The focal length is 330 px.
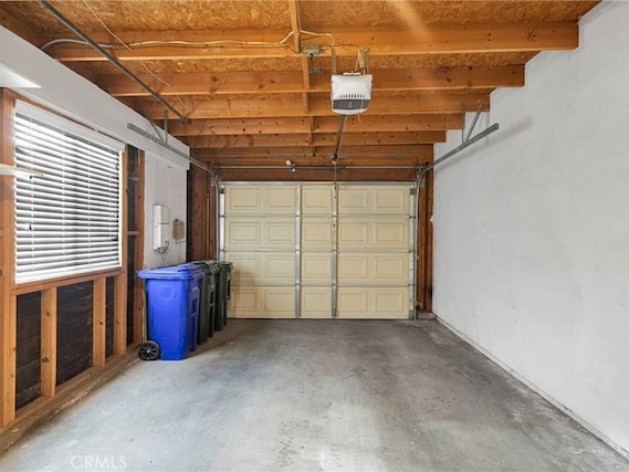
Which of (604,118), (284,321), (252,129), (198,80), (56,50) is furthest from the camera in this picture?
(284,321)

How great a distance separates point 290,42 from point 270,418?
9.00 ft

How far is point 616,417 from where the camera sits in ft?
6.66

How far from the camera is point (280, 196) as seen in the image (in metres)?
5.58

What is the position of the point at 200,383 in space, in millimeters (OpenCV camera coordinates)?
(-1033, 1336, 3005)

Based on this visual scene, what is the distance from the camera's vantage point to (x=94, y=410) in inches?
99.1

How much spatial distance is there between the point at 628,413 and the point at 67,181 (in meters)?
4.24

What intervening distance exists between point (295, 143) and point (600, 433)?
171 inches

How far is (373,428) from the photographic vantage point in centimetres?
229

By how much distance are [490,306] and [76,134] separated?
4301 mm

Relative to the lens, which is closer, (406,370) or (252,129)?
(406,370)

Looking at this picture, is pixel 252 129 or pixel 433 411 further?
pixel 252 129

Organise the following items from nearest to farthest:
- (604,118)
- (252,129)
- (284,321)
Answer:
(604,118), (252,129), (284,321)

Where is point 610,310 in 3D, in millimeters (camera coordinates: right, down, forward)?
(1899, 475, 2086)

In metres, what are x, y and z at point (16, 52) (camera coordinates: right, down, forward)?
(-1.89, -1.16, 2.11)

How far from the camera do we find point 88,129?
288 cm

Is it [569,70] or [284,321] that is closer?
[569,70]

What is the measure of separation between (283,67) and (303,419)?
2.97 m

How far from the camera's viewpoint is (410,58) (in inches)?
112

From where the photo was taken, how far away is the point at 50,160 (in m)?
2.54

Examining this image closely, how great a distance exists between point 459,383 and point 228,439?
6.84 feet

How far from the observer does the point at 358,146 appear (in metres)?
5.29

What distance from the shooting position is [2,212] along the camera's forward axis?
2.12 metres
